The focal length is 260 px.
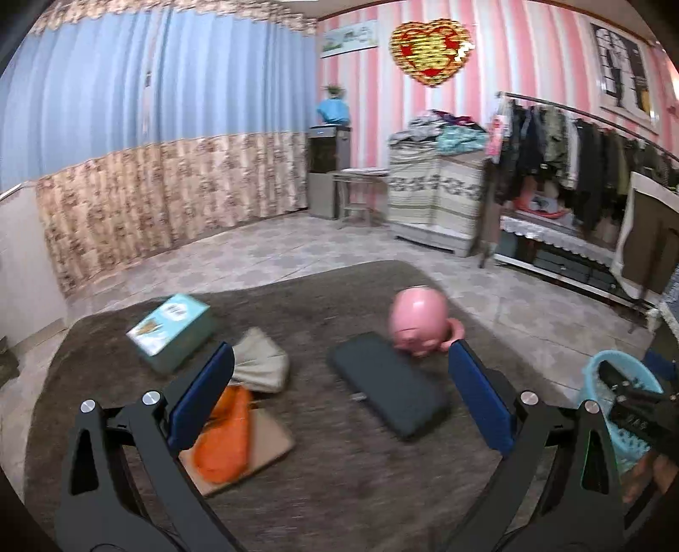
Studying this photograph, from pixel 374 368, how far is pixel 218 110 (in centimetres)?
252.1

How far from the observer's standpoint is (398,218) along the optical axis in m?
2.145

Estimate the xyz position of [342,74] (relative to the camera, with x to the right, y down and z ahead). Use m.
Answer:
(0.038, -2.229, 2.372)

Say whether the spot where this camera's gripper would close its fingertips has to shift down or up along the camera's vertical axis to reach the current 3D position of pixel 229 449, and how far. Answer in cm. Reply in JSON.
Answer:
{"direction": "down", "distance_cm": 12.7}

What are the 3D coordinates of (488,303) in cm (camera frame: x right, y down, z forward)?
(86.1, 19.2, 133.7)

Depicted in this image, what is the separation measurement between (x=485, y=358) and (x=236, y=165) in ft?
8.417

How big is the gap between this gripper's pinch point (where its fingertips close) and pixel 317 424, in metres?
0.165

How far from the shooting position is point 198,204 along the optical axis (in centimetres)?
211.3

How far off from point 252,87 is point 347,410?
2.781 metres

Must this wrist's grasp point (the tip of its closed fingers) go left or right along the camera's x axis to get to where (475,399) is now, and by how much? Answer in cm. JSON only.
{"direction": "right", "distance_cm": 4.9}

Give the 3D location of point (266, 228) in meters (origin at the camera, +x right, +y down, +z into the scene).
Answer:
(-0.722, -0.414, 2.510)

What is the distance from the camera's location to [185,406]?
62mm

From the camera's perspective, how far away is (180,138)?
1.729 metres

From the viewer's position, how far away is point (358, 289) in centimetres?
45.0

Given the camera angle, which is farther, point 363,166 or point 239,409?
point 363,166

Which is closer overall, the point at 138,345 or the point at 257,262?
the point at 138,345

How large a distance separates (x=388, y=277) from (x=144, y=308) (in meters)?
0.461

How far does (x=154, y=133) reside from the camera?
1.516 m

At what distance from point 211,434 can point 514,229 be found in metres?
2.084

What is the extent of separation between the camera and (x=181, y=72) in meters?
1.447

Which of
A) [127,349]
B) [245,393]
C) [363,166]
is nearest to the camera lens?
[245,393]

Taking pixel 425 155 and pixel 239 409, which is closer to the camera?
pixel 239 409

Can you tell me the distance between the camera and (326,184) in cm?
269.5

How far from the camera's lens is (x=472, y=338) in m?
0.343

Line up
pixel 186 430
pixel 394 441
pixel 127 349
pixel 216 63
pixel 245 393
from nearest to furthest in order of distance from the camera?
pixel 186 430
pixel 394 441
pixel 245 393
pixel 127 349
pixel 216 63

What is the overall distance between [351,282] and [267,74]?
8.868ft

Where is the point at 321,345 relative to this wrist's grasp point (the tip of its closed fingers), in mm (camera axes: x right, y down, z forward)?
(-24, 66, 212)
